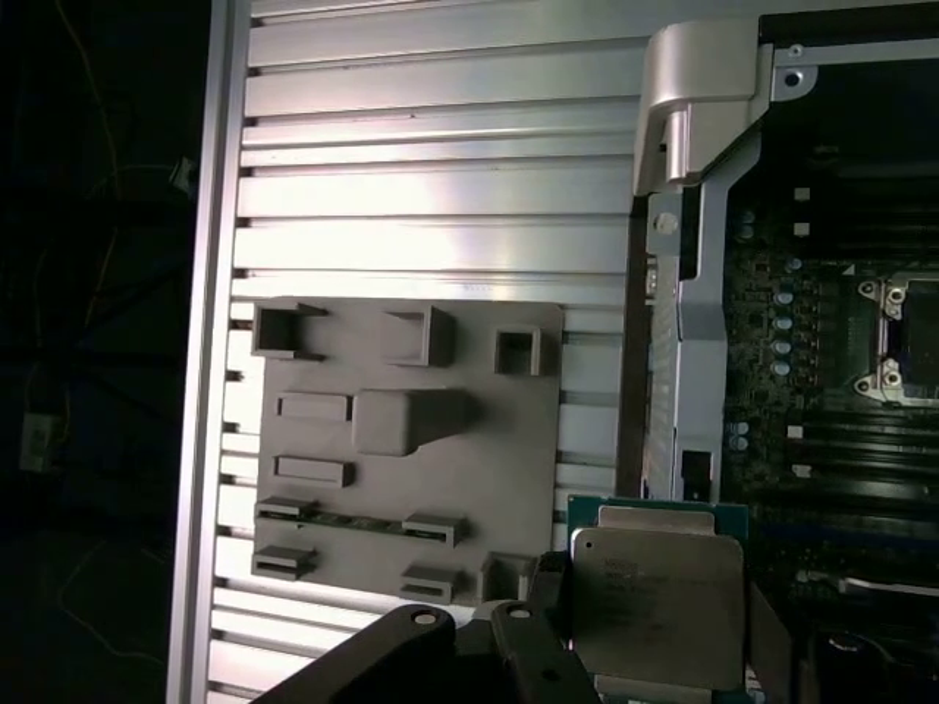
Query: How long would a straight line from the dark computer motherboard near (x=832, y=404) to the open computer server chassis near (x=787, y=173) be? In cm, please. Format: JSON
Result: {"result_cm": 13}
